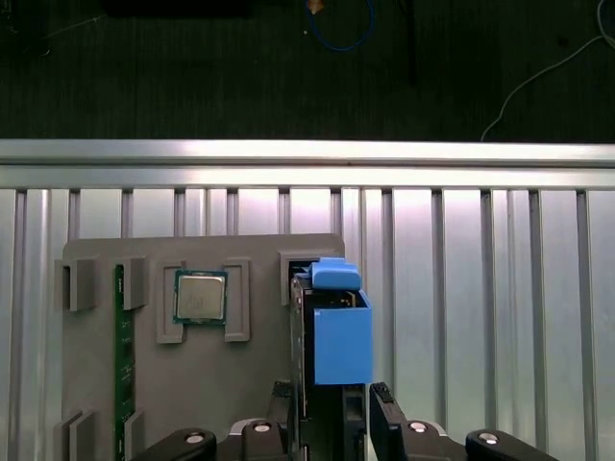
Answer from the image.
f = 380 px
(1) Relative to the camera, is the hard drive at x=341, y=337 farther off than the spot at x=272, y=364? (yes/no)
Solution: No
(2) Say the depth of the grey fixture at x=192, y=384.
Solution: I'd estimate 0.273 m.
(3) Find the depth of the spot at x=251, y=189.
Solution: About 0.290 m.
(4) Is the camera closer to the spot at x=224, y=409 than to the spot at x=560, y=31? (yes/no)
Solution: Yes
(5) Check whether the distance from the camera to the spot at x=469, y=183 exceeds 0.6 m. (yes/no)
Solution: No
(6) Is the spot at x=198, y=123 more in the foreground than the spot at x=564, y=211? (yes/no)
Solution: No
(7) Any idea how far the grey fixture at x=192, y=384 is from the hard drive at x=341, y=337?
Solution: It comes to 0.186 m.
